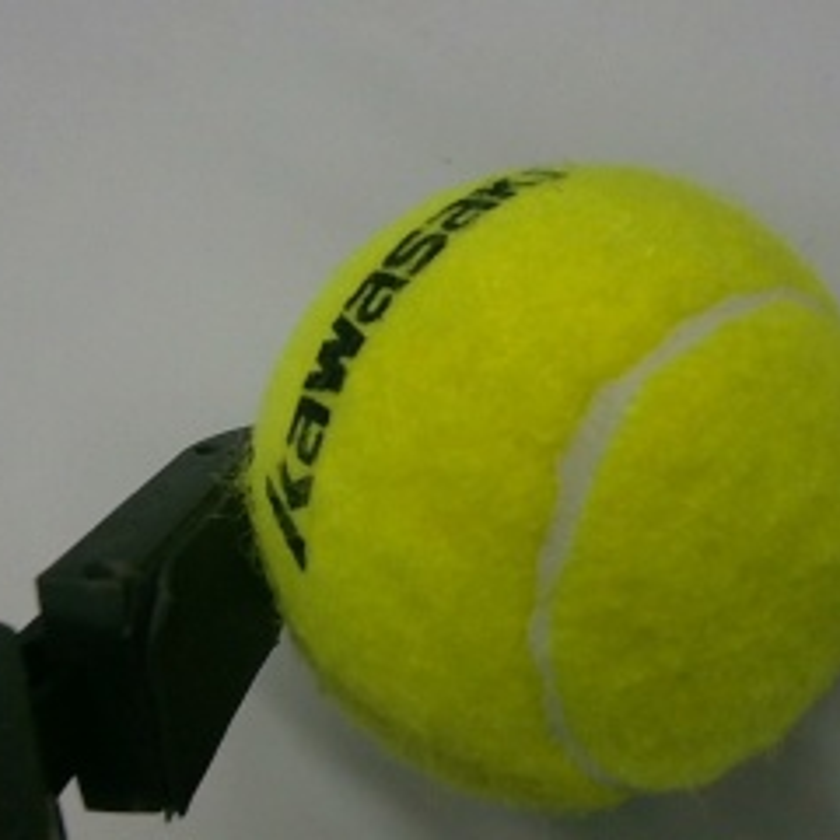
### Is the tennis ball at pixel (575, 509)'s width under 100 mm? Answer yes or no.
yes

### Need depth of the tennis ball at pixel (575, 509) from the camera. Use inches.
around 1.9 in

